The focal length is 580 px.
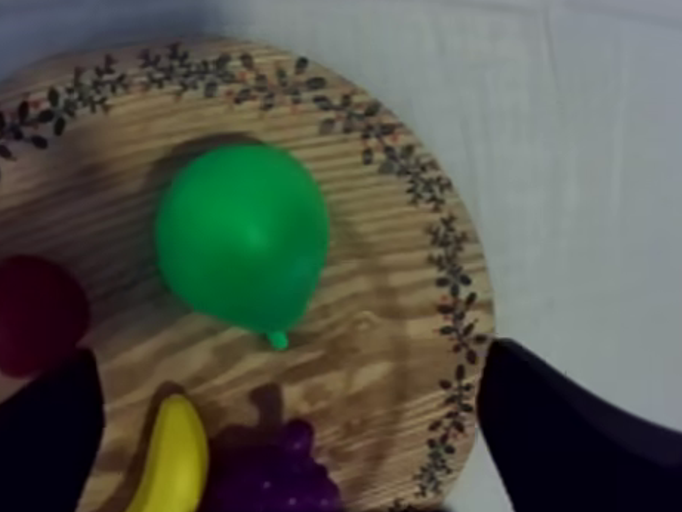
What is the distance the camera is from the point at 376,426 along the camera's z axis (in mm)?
298

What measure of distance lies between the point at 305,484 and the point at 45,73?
214mm

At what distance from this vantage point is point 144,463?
10.37 inches

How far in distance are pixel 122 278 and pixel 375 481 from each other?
0.575 ft

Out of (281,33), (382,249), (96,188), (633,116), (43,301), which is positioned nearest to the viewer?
(43,301)

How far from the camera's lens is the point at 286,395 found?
0.281m

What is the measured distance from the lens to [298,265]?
214mm

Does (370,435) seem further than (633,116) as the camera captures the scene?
No

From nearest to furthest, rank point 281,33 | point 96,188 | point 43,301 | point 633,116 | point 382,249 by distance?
1. point 43,301
2. point 96,188
3. point 281,33
4. point 382,249
5. point 633,116

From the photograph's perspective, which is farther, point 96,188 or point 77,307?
point 96,188

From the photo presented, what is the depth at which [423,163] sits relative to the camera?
0.916ft

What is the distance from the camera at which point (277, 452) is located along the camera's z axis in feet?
0.827

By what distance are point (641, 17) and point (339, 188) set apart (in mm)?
261

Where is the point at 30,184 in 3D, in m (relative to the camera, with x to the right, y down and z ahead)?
(-0.133, -0.032, 0.219)

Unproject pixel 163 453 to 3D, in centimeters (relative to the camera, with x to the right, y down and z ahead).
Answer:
(-7.9, 8.9, 23.8)

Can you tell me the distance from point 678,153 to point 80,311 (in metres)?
0.393

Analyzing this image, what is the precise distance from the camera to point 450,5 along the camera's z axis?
28.4cm

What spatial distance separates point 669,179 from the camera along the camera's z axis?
0.359 meters

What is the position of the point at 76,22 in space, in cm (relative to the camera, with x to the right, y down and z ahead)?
(-11.7, -10.6, 22.3)

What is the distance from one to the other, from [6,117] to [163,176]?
0.076 m

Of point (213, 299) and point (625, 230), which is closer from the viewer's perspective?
point (213, 299)

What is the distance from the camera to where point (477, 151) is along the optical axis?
11.83 inches

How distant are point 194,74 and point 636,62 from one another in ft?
0.952
